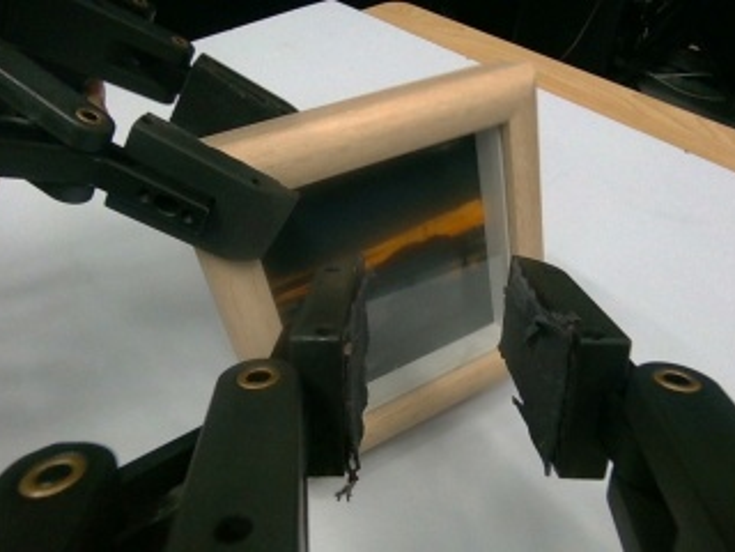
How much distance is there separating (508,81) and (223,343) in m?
0.17

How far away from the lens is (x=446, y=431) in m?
0.20

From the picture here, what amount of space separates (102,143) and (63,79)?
0.07m

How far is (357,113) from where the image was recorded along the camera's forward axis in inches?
5.73

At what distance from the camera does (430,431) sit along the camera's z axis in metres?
0.20

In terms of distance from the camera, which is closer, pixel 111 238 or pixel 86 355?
pixel 86 355

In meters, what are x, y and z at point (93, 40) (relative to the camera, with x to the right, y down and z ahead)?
(-0.080, -0.069, 0.148)

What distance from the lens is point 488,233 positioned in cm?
18.4

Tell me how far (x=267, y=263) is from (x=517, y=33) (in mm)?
1582

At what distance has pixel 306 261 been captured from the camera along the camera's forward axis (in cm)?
15.2

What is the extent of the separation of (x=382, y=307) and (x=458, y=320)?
0.03 meters

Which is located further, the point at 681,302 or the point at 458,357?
the point at 681,302

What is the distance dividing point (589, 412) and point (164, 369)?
0.20 m

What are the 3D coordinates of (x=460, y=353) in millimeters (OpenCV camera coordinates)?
(37, 30, 195)

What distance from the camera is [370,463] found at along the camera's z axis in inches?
7.68

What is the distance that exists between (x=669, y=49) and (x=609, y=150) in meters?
1.75

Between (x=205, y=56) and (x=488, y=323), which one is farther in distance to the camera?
(x=488, y=323)

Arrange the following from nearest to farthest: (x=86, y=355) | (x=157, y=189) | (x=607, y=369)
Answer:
(x=607, y=369)
(x=157, y=189)
(x=86, y=355)

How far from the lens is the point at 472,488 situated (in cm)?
18.6

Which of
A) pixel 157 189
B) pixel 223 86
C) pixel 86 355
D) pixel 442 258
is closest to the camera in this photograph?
pixel 157 189

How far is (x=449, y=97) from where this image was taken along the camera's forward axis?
6.17 inches

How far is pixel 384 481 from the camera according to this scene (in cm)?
19.0

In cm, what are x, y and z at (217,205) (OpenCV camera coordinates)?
(-3.6, -1.7, 12.2)
